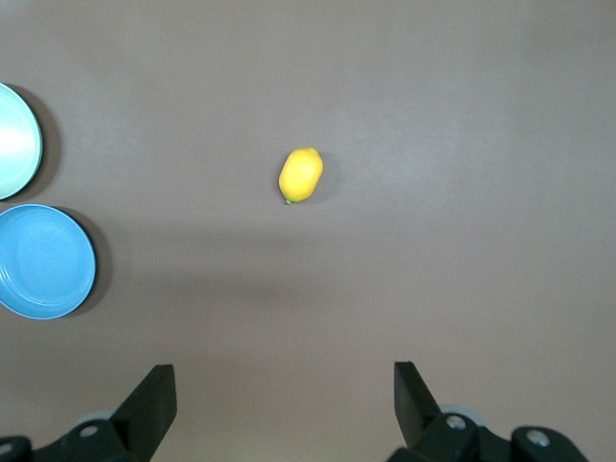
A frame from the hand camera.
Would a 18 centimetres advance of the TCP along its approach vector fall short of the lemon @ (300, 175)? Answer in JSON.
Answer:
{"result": true}
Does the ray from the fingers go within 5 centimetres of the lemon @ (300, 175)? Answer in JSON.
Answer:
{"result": false}
